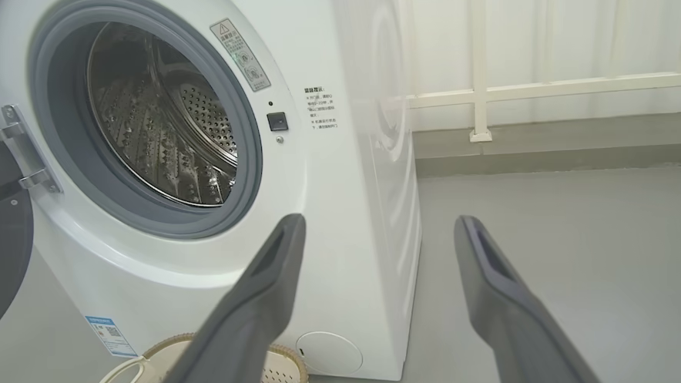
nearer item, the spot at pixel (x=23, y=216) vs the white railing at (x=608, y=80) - The spot at pixel (x=23, y=216).
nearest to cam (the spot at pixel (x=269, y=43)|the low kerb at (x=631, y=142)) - The spot at pixel (x=269, y=43).
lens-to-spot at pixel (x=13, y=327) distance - 93.1 centimeters.
